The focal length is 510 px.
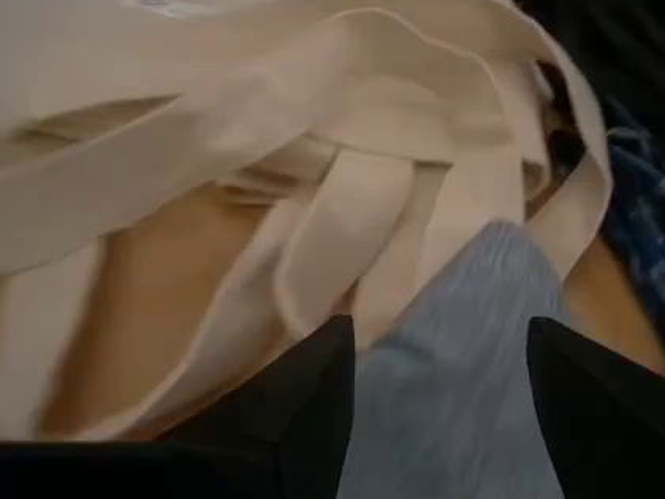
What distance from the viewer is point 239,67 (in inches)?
8.26

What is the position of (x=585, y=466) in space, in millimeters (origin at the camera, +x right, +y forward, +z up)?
(39, 76, -34)

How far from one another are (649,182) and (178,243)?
0.681 feet

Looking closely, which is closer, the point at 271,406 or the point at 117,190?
the point at 271,406

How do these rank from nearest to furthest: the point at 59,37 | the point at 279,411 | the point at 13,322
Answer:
the point at 279,411 → the point at 13,322 → the point at 59,37

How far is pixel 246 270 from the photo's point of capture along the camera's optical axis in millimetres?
176

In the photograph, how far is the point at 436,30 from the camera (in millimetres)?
240

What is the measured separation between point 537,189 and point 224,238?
0.139 metres

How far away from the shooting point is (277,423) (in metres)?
0.063

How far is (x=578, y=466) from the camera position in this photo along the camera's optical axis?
0.078 metres

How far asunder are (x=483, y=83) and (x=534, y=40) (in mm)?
39

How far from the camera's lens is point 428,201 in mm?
203

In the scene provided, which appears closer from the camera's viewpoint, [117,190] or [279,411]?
[279,411]

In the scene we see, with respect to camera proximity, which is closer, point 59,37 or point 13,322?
point 13,322

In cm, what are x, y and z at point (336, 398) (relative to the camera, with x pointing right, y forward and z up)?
(0.1, 8.4, -2.4)

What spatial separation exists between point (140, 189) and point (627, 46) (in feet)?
0.720

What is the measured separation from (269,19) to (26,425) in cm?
18.6

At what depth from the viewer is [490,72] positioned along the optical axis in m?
0.220

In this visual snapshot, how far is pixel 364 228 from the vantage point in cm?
19.2

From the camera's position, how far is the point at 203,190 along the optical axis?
22.9 cm

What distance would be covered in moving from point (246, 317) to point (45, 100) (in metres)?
0.122

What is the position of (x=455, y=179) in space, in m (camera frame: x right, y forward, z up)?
(0.049, 0.201, 0.028)

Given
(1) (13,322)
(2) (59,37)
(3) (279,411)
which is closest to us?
(3) (279,411)
